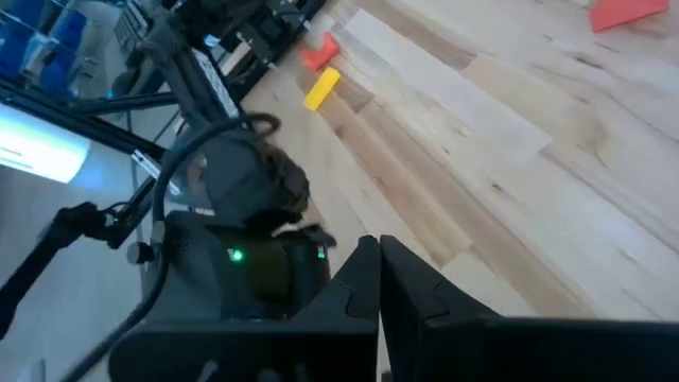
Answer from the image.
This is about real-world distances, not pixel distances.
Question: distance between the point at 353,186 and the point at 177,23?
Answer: 10.9 in

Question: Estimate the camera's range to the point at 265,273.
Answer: 8.2 in

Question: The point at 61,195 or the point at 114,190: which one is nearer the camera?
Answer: the point at 114,190

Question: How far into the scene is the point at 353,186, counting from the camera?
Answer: 18.9 in

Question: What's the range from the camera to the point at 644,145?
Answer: 11.9 in

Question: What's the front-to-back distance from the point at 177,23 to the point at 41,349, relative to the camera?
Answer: 92.7 in

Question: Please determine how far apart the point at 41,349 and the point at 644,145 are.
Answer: 148.1 in

